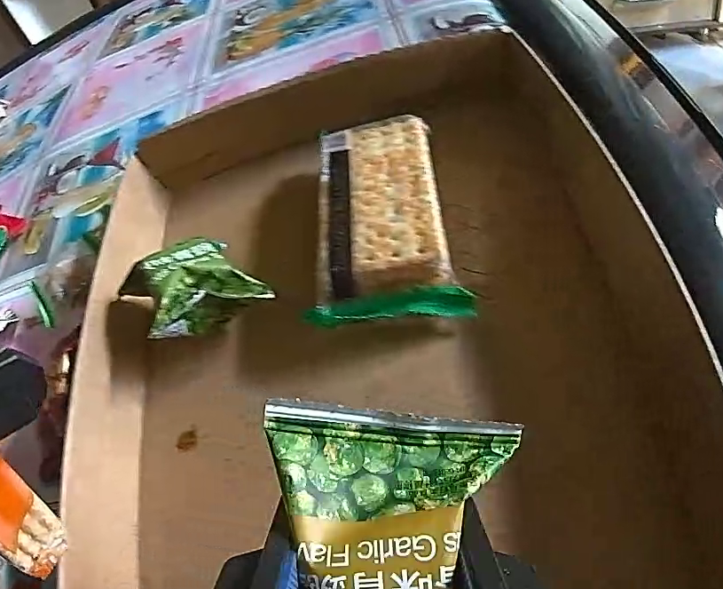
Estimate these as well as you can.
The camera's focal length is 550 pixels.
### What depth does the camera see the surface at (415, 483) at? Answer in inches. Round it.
Close to 4in.

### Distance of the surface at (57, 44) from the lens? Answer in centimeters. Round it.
60cm or so.

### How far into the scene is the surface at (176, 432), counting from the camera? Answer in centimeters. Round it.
About 20cm from the camera.

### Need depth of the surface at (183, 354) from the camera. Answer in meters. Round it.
It's roughly 0.22m from the lens.

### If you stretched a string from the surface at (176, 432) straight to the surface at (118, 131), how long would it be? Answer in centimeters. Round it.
Best guess: 27cm.

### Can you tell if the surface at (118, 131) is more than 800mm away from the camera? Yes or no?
No

